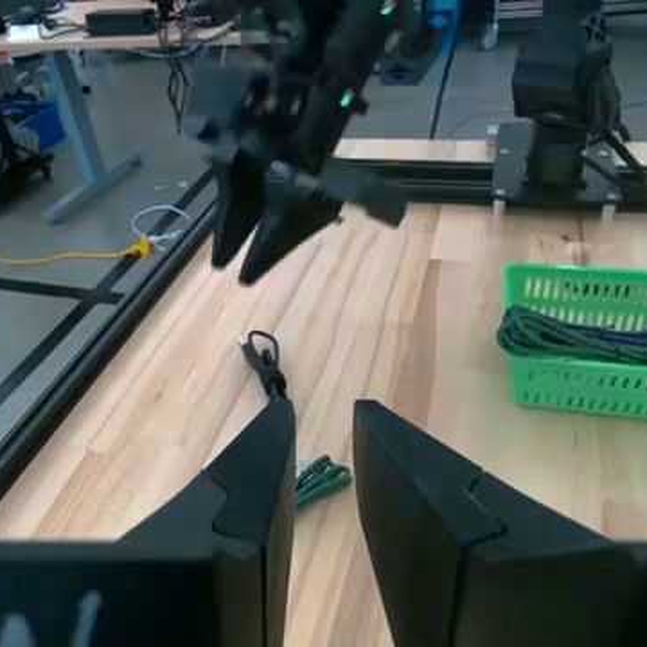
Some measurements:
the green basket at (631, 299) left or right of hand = Right
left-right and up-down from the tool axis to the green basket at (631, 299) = Right: 26.2 centimeters; down: 7.4 centimeters
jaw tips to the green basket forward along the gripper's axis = 32.8 centimeters
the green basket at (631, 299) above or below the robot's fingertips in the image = Above
